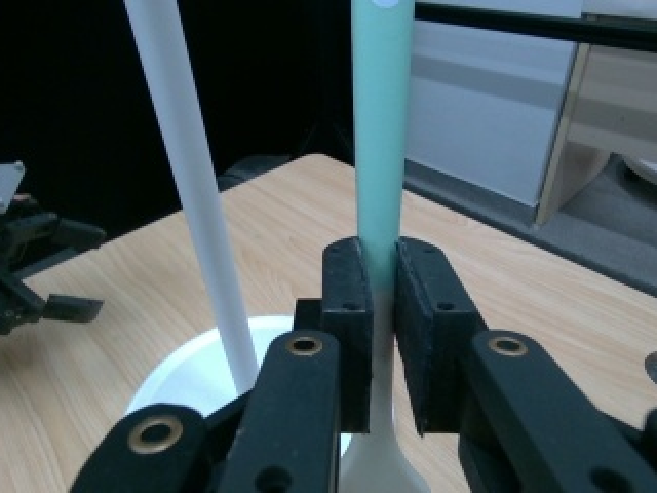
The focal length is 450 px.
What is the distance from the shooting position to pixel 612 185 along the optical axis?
1.742 m

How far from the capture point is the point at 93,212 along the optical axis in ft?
4.760

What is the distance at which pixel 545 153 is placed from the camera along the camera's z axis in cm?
141.3

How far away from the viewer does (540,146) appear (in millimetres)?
1411

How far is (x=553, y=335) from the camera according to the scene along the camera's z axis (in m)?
0.400

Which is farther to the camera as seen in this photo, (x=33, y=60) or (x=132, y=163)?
(x=132, y=163)

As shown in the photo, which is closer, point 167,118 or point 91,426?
point 167,118

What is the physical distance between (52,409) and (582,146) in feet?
5.467

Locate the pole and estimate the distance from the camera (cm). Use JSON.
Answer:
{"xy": [194, 196], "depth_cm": 22.0}

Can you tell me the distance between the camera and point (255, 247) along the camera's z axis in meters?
0.533

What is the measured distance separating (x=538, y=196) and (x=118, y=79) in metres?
1.393

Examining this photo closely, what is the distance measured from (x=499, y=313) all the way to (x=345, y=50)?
128.8cm

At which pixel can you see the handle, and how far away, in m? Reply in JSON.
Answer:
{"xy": [378, 124], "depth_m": 0.084}

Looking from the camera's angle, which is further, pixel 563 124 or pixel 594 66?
pixel 563 124

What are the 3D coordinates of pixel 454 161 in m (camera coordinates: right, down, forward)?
(0.479, -0.322, 1.674)

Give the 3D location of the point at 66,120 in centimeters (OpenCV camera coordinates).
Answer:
(-74.5, -36.0, 128.5)

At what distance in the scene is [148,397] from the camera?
36.3cm

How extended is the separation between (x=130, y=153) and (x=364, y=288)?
1.548 m

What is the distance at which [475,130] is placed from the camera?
5.092ft
